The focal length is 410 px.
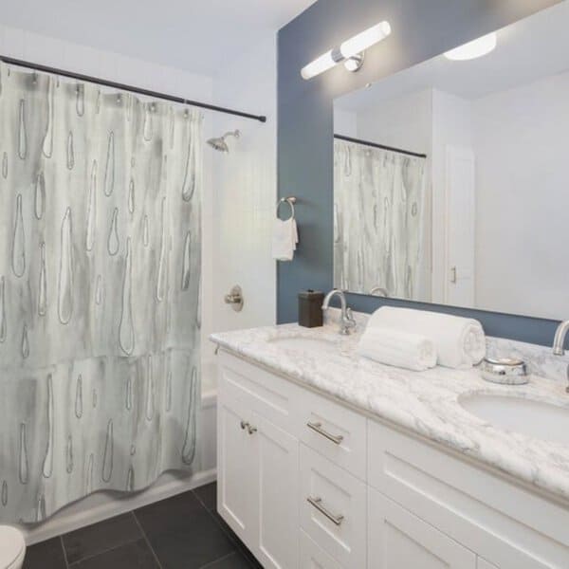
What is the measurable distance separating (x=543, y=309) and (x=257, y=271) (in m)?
1.49

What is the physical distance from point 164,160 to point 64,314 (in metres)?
0.84

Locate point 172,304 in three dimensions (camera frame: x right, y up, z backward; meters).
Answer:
(-0.55, -0.10, -2.00)

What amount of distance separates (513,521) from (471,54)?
134 centimetres

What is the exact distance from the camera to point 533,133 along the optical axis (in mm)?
1191

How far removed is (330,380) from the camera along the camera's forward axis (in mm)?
1119

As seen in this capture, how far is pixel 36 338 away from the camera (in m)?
1.71

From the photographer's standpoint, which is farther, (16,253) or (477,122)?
(16,253)

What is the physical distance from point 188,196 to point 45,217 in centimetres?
63

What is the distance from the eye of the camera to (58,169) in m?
1.72

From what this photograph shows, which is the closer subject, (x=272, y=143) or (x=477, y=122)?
(x=477, y=122)

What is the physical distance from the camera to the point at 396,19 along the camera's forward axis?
154 cm

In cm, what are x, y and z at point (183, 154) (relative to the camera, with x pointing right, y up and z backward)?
(-49, 64, -199)

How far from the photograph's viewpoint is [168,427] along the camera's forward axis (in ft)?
6.75

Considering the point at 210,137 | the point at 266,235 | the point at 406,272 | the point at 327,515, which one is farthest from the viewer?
the point at 210,137

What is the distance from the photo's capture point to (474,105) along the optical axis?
4.42 ft

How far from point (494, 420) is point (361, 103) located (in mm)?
1317

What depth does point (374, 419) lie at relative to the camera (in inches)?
39.0

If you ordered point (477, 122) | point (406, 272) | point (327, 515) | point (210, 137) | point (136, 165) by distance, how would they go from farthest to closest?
point (210, 137) → point (136, 165) → point (406, 272) → point (477, 122) → point (327, 515)

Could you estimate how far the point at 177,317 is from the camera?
6.64 ft

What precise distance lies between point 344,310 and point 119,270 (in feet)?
3.40

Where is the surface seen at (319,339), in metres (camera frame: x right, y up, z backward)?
(0.14, -0.23, -1.70)

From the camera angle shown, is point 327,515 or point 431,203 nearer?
point 327,515
